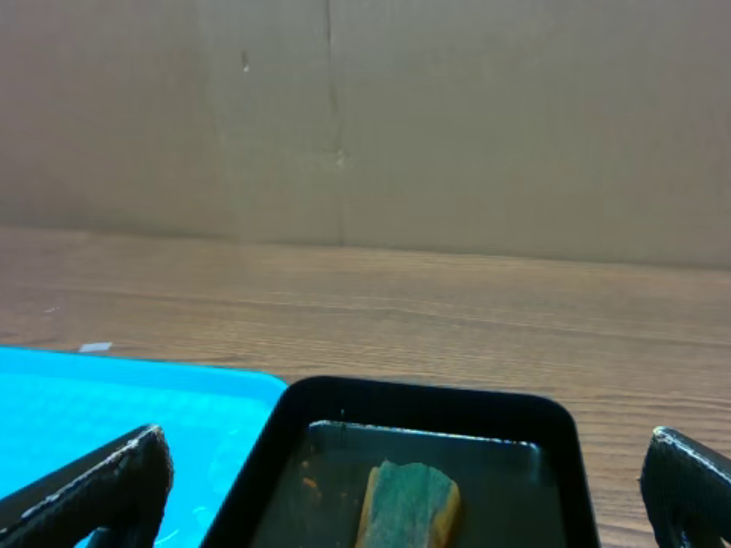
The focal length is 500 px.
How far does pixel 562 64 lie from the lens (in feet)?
1.655

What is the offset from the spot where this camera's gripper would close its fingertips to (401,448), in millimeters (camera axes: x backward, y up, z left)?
(-239, -84, -17)

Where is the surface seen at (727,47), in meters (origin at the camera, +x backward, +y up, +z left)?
(-0.462, 0.227, -0.362)

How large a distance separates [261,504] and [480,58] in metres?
0.468

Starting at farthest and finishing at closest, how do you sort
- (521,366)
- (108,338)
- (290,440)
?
(108,338) → (521,366) → (290,440)

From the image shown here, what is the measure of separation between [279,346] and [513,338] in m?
0.217

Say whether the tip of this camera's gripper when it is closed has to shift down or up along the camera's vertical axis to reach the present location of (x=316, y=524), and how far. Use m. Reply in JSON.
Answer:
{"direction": "down", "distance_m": 0.109}

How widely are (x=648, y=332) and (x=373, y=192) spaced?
1.136ft

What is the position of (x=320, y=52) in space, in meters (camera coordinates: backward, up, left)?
(-0.555, 0.248, 0.049)

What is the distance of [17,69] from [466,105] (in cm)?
56.3

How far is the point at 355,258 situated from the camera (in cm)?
62.6

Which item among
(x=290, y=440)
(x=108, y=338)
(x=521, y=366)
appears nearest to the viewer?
(x=290, y=440)

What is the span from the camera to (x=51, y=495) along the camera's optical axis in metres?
0.070

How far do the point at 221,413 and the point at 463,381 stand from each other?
190mm

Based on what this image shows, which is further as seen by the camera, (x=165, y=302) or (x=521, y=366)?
(x=165, y=302)

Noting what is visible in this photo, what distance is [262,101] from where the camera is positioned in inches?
23.44

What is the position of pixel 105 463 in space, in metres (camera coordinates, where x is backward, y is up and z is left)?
(-0.080, -0.029, 0.040)

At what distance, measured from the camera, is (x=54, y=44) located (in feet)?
2.040

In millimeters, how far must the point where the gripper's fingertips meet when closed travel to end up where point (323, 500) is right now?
232

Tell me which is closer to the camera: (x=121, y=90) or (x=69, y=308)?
(x=69, y=308)

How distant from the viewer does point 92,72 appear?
62.8 cm

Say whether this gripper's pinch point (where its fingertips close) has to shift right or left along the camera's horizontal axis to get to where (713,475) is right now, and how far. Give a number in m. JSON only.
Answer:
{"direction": "right", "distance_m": 0.045}

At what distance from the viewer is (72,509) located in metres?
0.072

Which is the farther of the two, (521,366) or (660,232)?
(660,232)

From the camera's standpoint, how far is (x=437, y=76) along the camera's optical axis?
1.767 feet

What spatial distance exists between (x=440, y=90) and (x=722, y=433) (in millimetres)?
419

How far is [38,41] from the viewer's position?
0.625 m
